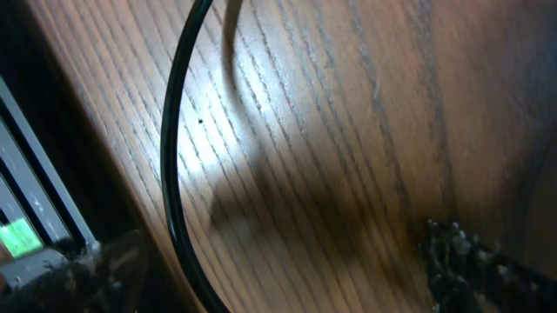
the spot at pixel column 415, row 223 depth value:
9.4cm
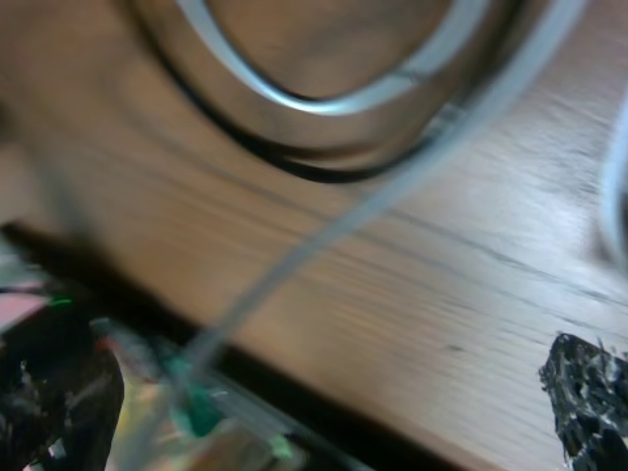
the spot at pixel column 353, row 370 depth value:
19.5cm
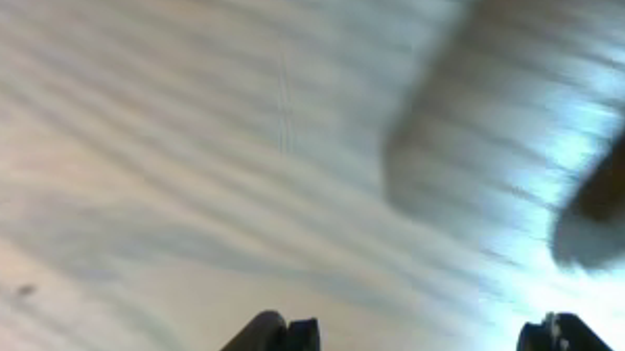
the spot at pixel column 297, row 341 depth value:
10.1cm
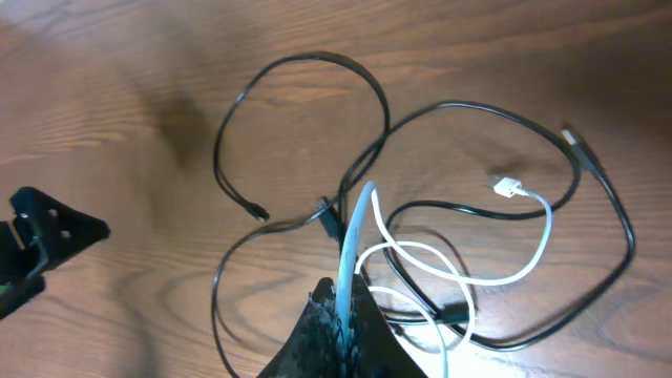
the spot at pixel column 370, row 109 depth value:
32.8cm
